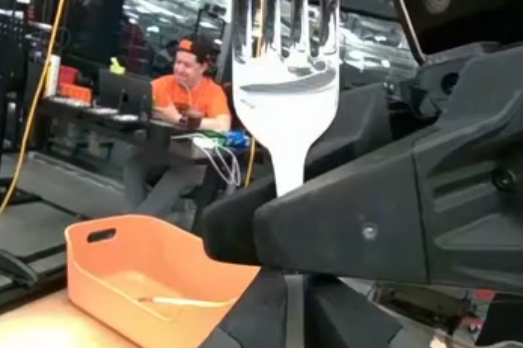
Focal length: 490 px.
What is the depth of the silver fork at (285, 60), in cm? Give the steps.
Real span ≈ 2.5 cm
Endpoints: (232, 60), (338, 60)
Apparent span = 338 − 232 = 106 px
Depth = focal length × real span / apparent span = 490 × 2.5 / 106 = 11.6 cm
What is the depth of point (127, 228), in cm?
60.6
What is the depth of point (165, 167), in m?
2.821
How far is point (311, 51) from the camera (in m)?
0.114
